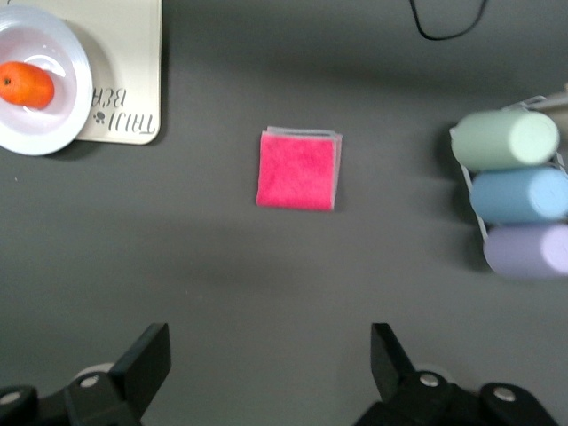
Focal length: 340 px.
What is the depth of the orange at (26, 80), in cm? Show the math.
Real size: about 6.2 cm
Edge pixels: (22, 105), (30, 65)
Apparent size = sqrt((30 - 22)^2 + (105 - 65)^2) = 41 px
Distance = focal length * real size / apparent size = 340 * 6.2 / 41 = 51.4 cm
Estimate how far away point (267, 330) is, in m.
0.59
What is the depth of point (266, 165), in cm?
52.5
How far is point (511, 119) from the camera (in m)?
0.36
